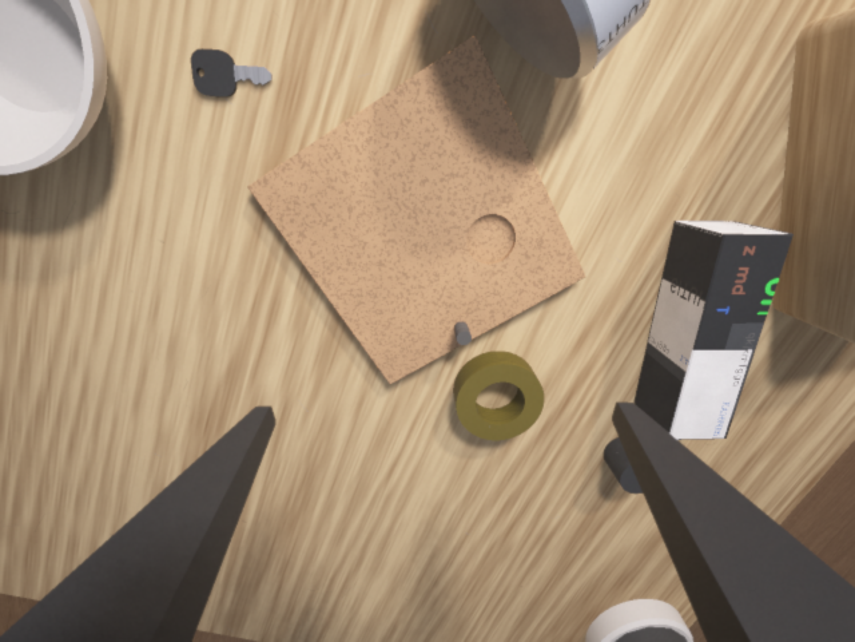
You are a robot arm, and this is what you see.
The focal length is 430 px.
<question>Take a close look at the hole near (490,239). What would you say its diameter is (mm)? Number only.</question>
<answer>29</answer>
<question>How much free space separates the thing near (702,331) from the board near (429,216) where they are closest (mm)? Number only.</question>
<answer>53</answer>
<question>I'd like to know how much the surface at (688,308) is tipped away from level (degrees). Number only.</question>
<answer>90</answer>
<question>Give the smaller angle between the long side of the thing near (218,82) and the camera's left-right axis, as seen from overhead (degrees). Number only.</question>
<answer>3</answer>
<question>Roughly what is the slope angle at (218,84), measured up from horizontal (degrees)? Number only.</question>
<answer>0</answer>
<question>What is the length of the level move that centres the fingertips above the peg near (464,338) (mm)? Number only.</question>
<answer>47</answer>
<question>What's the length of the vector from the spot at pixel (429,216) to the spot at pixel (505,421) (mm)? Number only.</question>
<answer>142</answer>
